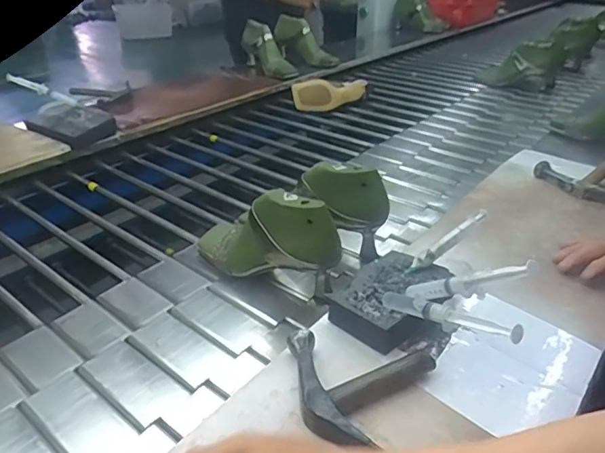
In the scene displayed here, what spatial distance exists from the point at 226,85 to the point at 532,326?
124.9 cm

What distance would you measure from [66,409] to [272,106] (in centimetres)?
100.3

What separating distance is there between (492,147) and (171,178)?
2.269 ft

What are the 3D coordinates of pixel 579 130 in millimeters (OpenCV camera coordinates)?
(552, -191, 1016)

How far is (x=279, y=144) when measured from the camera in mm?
1166

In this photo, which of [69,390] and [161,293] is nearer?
[69,390]

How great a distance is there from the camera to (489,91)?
152.6cm

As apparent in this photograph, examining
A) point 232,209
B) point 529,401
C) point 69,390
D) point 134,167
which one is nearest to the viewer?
point 529,401

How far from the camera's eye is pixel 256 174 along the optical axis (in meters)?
1.014

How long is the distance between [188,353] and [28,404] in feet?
0.549

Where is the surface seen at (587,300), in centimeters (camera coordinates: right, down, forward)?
(32.9, 8.5, 59.0)

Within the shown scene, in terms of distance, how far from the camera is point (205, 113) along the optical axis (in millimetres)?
1270

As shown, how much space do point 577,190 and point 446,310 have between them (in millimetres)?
472

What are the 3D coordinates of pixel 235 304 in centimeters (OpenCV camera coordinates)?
(-8.7, 10.1, 66.3)

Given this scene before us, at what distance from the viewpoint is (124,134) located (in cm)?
109.8

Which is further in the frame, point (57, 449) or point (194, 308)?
point (194, 308)

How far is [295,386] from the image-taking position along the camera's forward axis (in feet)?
1.538

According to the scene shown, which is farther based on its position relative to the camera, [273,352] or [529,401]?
[273,352]

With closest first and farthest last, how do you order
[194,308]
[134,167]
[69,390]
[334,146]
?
[69,390] → [194,308] → [134,167] → [334,146]

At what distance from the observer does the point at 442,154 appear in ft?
3.609

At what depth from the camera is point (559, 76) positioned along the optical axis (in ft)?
5.550

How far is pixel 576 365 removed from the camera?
1.636 feet

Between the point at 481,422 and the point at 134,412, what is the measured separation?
1.097ft
